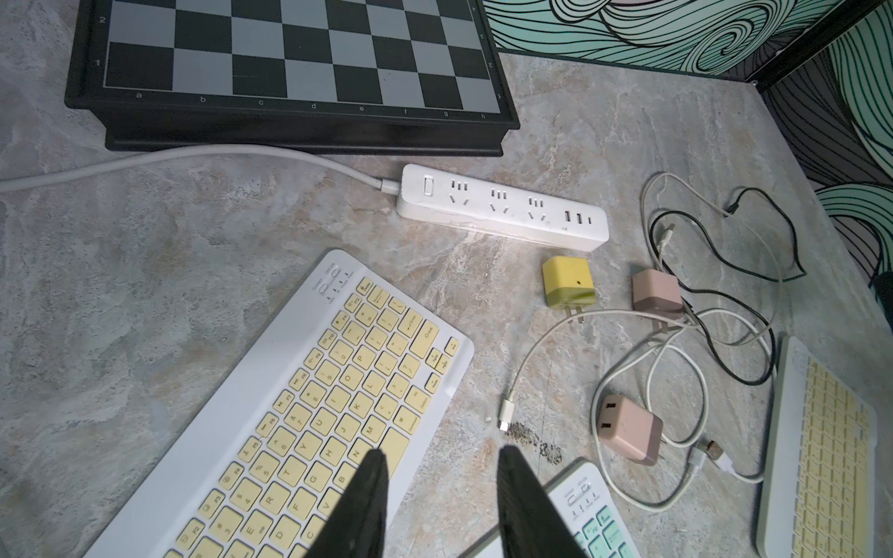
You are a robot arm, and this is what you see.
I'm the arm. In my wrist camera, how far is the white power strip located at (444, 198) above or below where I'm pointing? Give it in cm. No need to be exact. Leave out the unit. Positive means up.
2
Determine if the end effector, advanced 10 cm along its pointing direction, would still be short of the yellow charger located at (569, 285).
Yes.
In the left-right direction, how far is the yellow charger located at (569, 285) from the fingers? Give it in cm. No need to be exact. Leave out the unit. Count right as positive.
12
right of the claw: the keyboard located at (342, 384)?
No.
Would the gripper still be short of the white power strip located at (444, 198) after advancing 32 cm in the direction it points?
No.
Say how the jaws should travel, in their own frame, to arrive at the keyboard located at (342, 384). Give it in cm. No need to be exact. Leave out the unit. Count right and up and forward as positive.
[-8, -9, 13]
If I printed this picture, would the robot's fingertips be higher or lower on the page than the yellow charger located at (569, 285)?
Lower.
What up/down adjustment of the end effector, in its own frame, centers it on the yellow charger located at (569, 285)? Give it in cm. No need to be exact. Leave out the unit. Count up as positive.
-5
